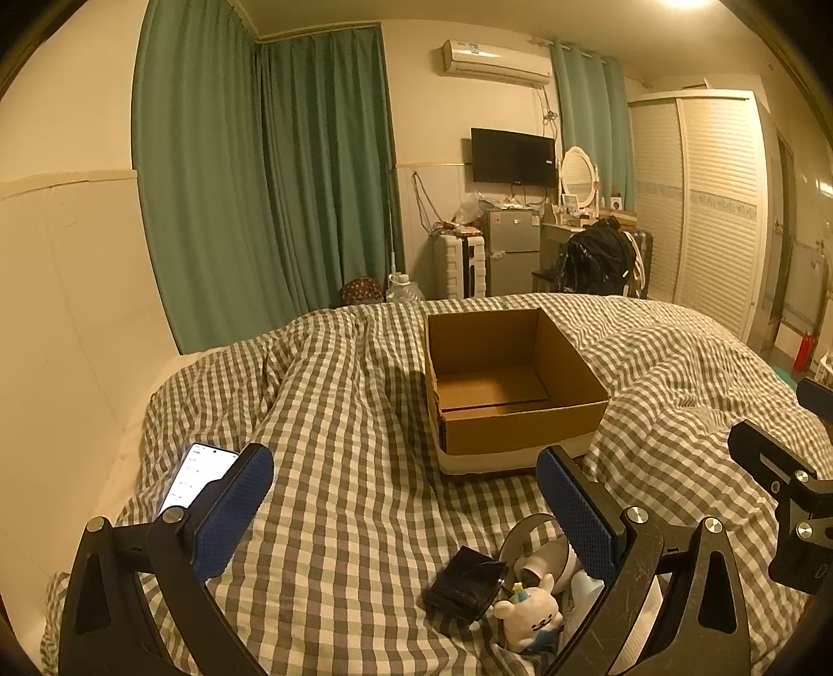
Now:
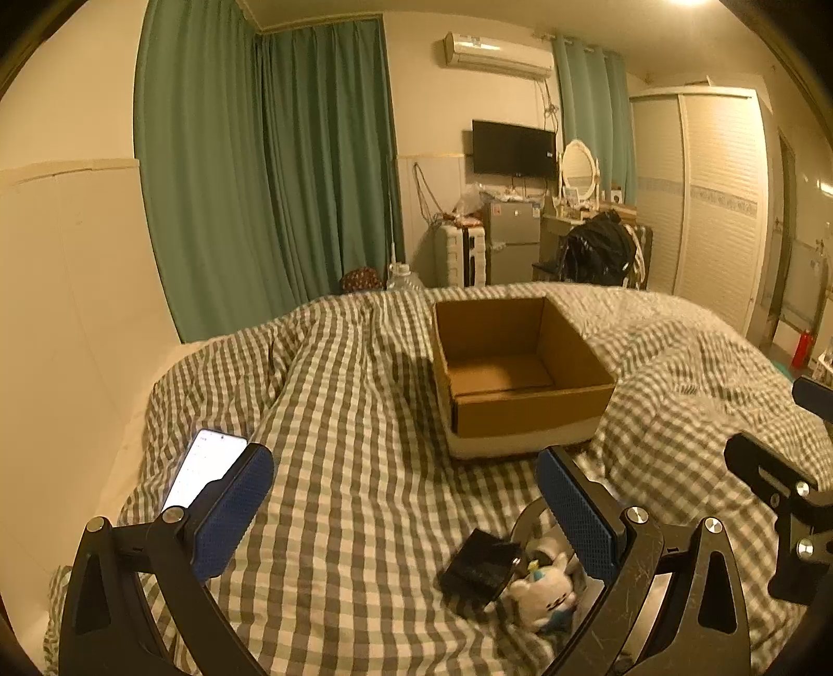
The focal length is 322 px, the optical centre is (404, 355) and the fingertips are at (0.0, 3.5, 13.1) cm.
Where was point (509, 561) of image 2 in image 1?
[494, 581]
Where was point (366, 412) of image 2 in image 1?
[356, 428]
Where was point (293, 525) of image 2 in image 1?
[277, 542]
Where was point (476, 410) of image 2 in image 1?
[464, 427]
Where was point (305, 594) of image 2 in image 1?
[287, 610]
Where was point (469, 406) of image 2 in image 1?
[457, 424]
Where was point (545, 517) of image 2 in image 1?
[535, 534]
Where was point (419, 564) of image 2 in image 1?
[404, 582]
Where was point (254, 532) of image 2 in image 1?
[240, 547]
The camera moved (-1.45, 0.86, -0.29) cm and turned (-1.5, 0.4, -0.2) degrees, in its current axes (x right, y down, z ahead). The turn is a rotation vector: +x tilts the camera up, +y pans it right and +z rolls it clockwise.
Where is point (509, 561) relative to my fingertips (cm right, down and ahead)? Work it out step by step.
In image 1: (494, 581)
Lens distortion: too large to triangulate
Depth by eye ≈ 20.8 cm
Right of the camera ≈ 8.4 cm
Down from the camera ≈ 16.4 cm
From the fingertips = (right, down, depth) − fingertips = (8.4, 16.4, 20.8) − (0.0, 3.5, 13.1) = (8.4, 12.9, 7.7) cm
Between the fingers? no
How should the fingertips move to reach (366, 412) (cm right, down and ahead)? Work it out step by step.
In image 1: (356, 428)
Lens distortion: too large to triangulate
Depth by eye ≈ 36.3 cm
Right of the camera = (x − centre x) × depth ÷ focal length = (366 − 404) × 36.3 ÷ 322 = -4.3 cm
Down from the camera = (y − centre y) × depth ÷ focal length = (412 − 355) × 36.3 ÷ 322 = 6.4 cm
From the fingertips = (right, down, depth) − fingertips = (-4.3, 6.4, 36.3) − (0.0, 3.5, 13.1) = (-4.3, 2.9, 23.2) cm
Between the fingers? no
